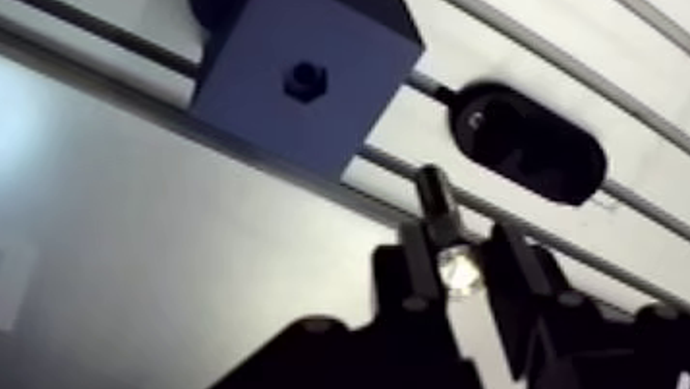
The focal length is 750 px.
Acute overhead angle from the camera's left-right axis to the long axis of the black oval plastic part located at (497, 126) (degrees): 29
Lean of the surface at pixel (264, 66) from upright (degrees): 88
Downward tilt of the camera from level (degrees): 57
